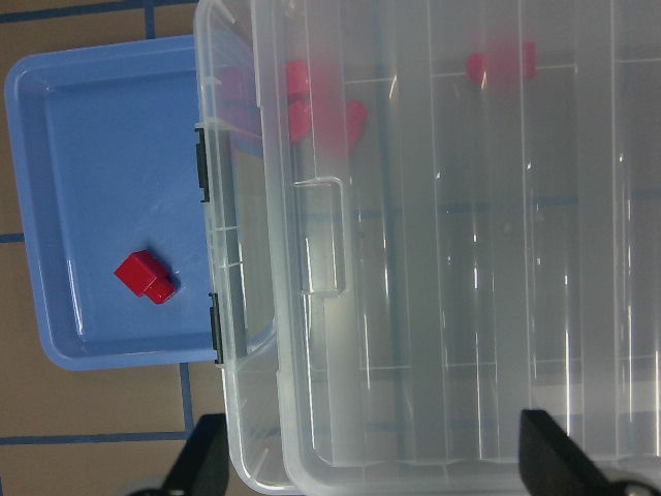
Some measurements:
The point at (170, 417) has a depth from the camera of 21 in.
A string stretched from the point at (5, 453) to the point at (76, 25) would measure 19 in.
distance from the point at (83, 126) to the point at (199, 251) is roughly 7 in
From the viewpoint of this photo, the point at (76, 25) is 20 in away.
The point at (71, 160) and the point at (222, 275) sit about 11 in from each other.
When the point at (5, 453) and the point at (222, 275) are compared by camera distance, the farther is the point at (5, 453).
